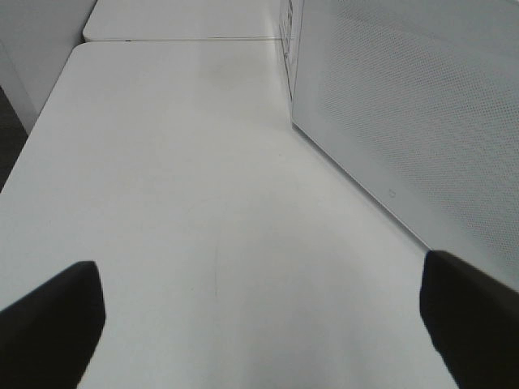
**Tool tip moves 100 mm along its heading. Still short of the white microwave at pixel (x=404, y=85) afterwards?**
yes

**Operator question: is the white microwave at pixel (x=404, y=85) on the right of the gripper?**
yes

